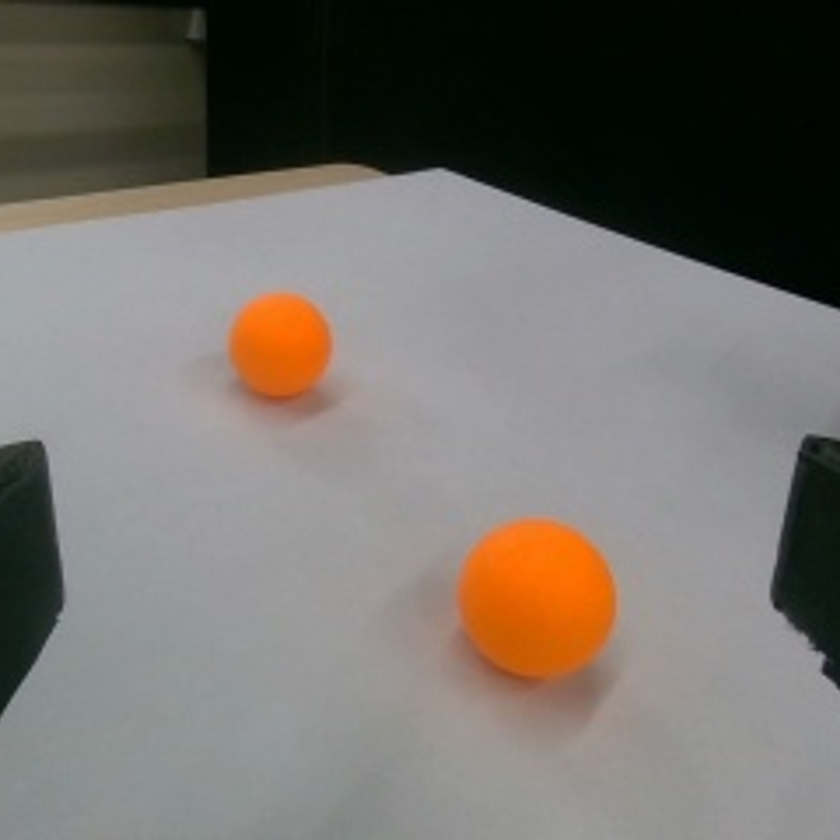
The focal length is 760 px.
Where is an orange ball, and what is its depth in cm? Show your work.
Pixel: (537, 593)
Endpoints: (537, 519), (537, 677)
Size in the image = 677 - 519 = 158 px
True size ≈ 3.9 cm
Distance = focal length · true size / size in the image = 760 · 3.9 / 158 = 18.8 cm
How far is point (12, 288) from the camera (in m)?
0.353
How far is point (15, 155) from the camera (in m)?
1.496
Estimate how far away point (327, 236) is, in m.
0.474
